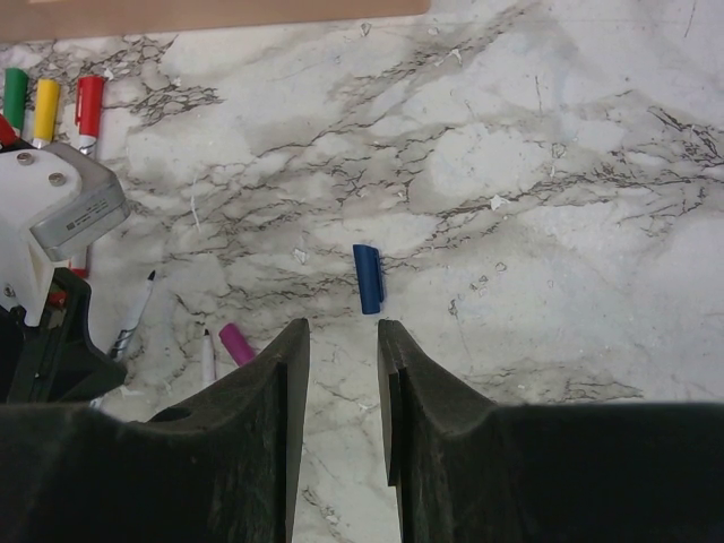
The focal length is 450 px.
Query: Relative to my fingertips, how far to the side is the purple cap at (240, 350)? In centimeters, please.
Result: Left by 7.0 cm
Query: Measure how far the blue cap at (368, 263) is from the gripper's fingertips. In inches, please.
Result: Around 4.5 in
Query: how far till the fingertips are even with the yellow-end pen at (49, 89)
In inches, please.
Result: Around 8.6 in
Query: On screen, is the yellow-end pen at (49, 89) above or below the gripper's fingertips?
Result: Above
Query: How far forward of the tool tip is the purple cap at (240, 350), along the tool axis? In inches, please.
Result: Around 2.4 in
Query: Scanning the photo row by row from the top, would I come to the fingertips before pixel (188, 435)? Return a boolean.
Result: True
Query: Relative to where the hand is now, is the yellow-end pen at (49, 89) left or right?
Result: Left
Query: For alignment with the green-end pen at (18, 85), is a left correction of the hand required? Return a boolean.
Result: True
